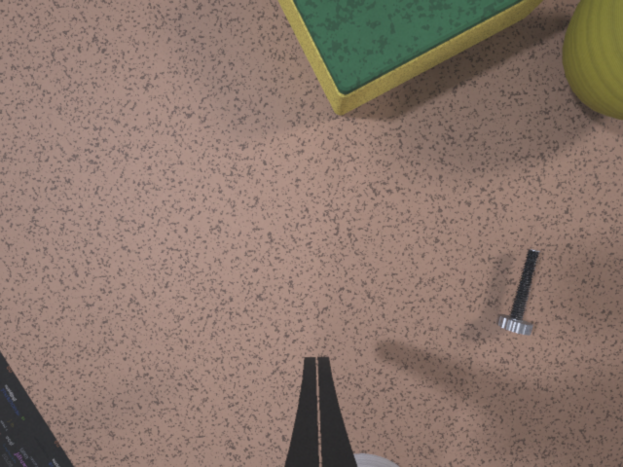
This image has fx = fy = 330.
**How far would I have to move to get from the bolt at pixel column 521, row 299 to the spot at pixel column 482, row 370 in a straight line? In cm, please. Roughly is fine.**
4 cm.

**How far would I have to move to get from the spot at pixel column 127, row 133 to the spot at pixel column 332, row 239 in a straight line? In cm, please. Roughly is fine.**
11 cm.

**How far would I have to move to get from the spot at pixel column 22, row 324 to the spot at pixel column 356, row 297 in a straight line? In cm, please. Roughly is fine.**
17 cm.

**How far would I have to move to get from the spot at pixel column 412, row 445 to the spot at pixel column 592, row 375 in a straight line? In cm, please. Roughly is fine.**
10 cm.

